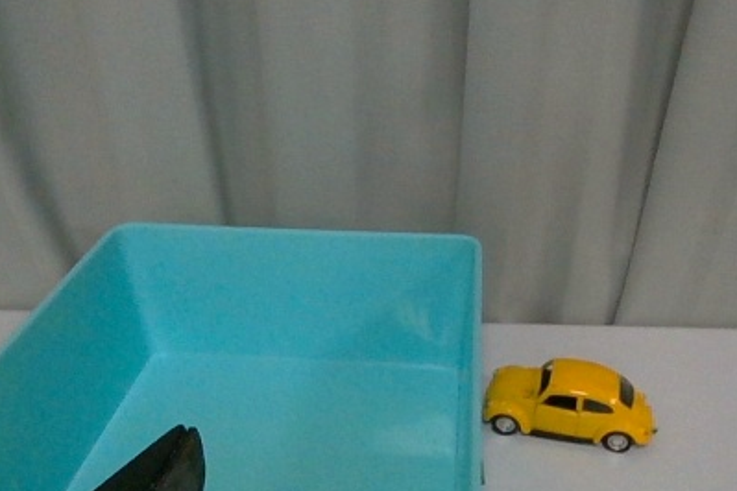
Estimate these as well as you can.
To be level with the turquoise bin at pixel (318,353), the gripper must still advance 34.6 centimetres.
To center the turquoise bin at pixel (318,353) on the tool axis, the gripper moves 8.1 centimetres left and 23.7 centimetres down.
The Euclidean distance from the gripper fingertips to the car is 35.5 centimetres.
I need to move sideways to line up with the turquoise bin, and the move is 8.1 centimetres left.
